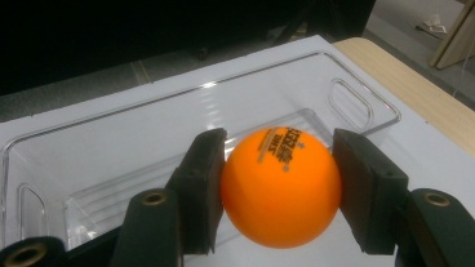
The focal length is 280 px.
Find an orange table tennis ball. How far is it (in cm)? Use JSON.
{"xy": [279, 183], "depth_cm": 6.9}
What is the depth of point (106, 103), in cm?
30.3
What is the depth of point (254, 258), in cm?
20.6
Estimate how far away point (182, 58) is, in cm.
147.1
